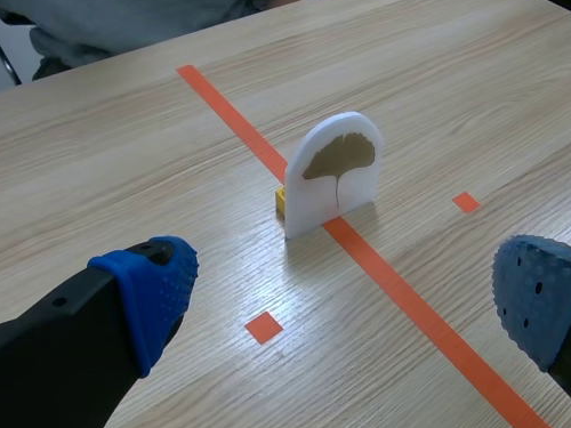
Question: The spot at pixel (82,377) or the spot at pixel (448,29): which one is nearer the camera? Reply in plain English.
Answer: The spot at pixel (82,377).

Question: camera to the spot at pixel (477,215) distance pls
Use cm. Reply in plain English.
Answer: It's roughly 39.3 cm from the lens.

Question: Checking: how far is the spot at pixel (204,251) from the spot at pixel (290,119), in cm? Reply in plain English.
Answer: Around 18.4 cm.

Question: How far does the spot at pixel (204,251) lie from the point of view of this shot, in cm? Reply in plain English.
Answer: Maybe 36.7 cm.

Question: How far does the spot at pixel (447,38) lie from the point of view of this shot, in cm? Reply in plain English.
Answer: That's 58.8 cm.

